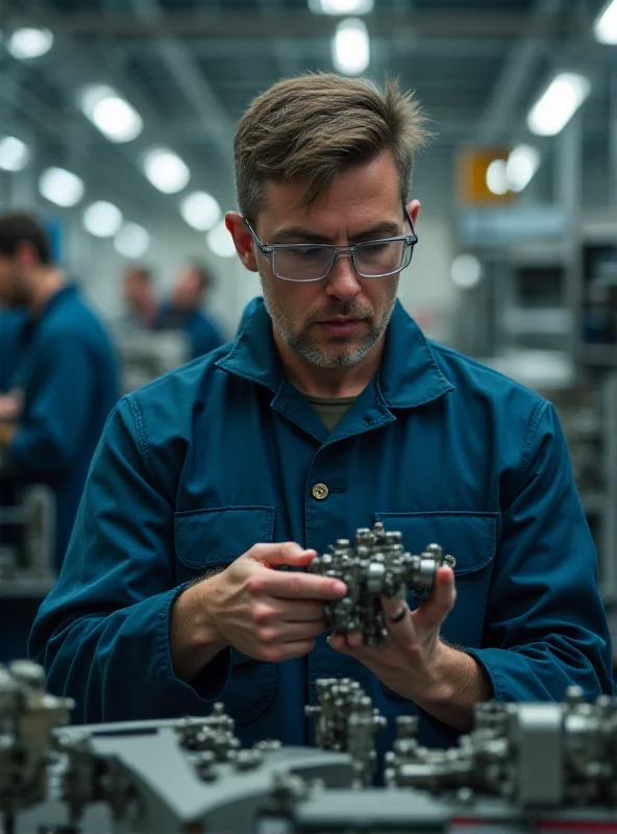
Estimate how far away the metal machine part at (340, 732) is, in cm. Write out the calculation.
Endpoints: (357, 682), (357, 786)
Real size: about 10.6 cm
Size in pixels = 786 - 682 = 104 px
Focal length: about 1070 px
Depth = focal length * real size / size in pixels = 1070 * 10.6 / 104 = 109.1 cm
